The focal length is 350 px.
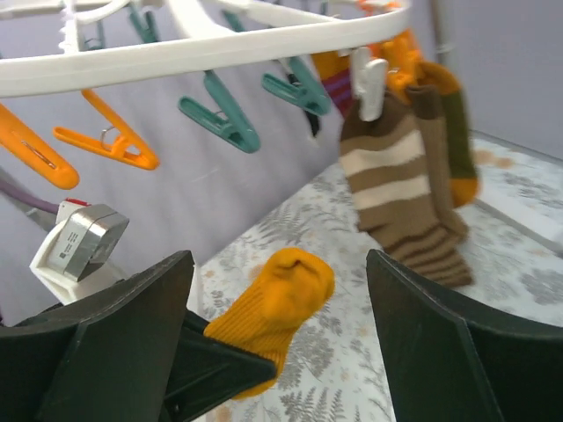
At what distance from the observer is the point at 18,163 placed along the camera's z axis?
1.755ft

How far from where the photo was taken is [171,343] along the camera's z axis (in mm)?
123

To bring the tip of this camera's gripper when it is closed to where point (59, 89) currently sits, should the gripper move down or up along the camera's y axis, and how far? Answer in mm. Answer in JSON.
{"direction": "up", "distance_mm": 73}

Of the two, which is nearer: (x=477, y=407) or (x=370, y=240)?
(x=477, y=407)

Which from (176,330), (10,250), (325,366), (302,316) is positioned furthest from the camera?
(10,250)

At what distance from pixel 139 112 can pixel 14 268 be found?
35.8 cm

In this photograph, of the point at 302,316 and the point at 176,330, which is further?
the point at 302,316

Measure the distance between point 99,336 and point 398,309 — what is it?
0.085 metres

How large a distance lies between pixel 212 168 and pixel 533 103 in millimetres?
559

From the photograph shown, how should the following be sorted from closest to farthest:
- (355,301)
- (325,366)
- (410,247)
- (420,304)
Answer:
(420,304) < (410,247) < (325,366) < (355,301)

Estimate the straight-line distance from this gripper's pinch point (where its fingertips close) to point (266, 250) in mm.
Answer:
538

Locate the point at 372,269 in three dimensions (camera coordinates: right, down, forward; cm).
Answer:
(3.7, 2.2, 14.2)

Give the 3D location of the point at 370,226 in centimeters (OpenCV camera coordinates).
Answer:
(9.6, 1.2, 37.5)

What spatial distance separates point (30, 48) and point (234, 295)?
497 millimetres

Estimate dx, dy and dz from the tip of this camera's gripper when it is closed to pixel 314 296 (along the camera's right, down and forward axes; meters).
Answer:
(0.021, 0.031, 0.062)

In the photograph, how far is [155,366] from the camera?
0.107 meters

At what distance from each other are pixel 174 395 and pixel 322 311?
34.1 centimetres

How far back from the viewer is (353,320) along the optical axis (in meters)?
0.515

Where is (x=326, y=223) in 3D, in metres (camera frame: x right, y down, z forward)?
(0.086, 0.017, 0.662)

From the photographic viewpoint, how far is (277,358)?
0.253m

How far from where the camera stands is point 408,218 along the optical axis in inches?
14.28

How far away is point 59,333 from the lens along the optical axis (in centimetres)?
6.2

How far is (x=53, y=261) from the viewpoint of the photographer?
0.205 meters

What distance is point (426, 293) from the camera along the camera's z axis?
0.095m

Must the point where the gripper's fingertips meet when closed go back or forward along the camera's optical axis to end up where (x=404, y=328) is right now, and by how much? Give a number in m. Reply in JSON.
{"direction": "back", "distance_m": 0.044}

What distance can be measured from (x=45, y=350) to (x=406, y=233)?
36.6 cm

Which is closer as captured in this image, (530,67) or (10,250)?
(530,67)
